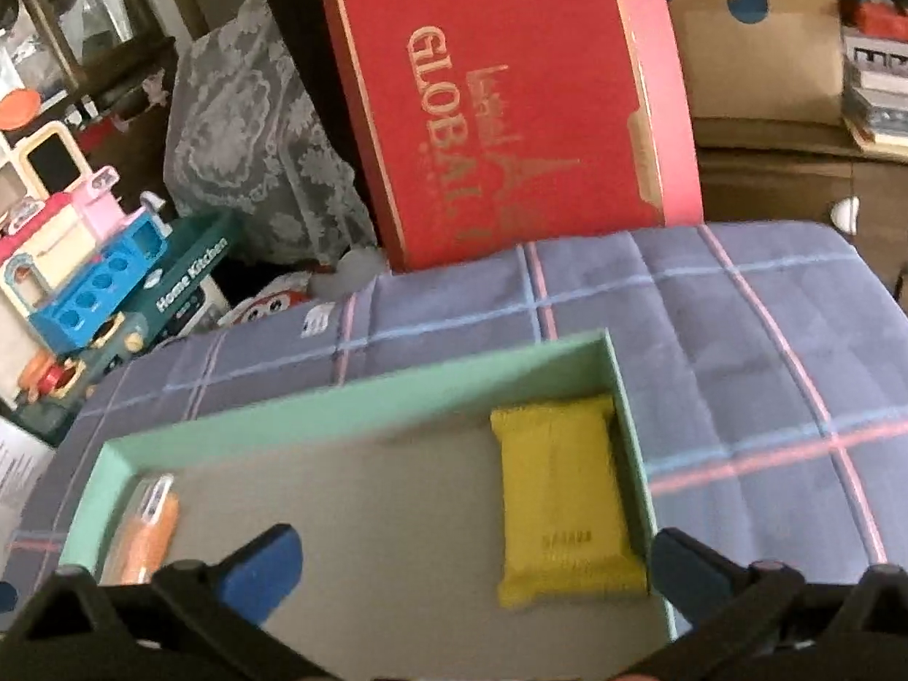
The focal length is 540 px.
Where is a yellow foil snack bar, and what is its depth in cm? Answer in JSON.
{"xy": [563, 503], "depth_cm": 25.8}
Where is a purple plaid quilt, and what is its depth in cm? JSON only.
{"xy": [782, 355], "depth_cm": 30.3}
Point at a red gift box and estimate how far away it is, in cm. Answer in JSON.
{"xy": [512, 85], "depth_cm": 44.5}
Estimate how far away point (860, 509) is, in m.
0.23
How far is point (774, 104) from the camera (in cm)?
46.4
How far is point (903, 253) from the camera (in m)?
0.50
